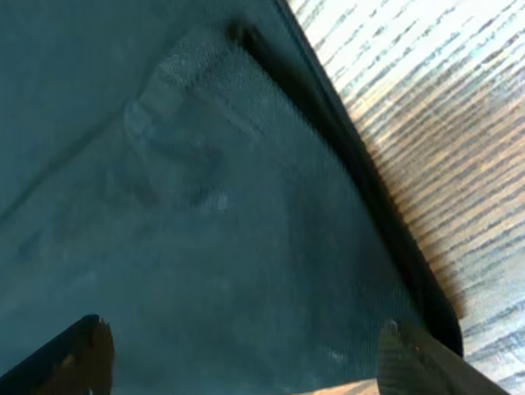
forward distance from fingertips along the approach axis to the dark fabric seen at (48, 165) - 12.3 cm
the dark fabric seen at (48, 165) left-right relation to gripper - left
